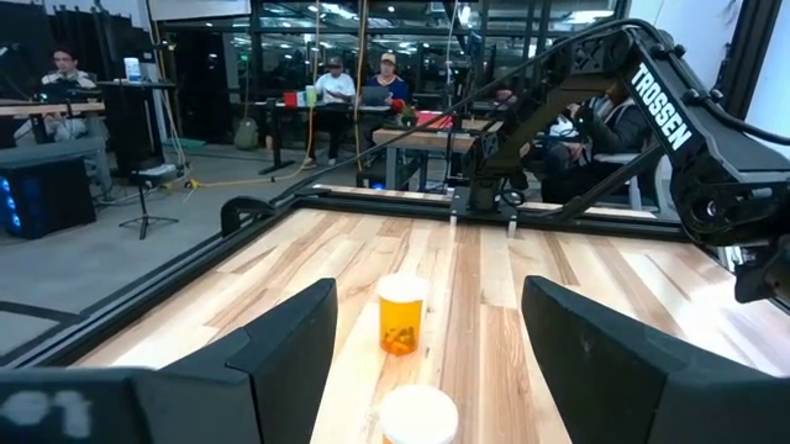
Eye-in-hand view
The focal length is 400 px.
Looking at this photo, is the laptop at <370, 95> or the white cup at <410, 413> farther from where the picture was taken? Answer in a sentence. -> The laptop, it's more distant.
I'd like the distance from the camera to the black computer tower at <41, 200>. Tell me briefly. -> Approximately 2.674m.
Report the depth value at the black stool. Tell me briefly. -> Somewhere near 2.877m.
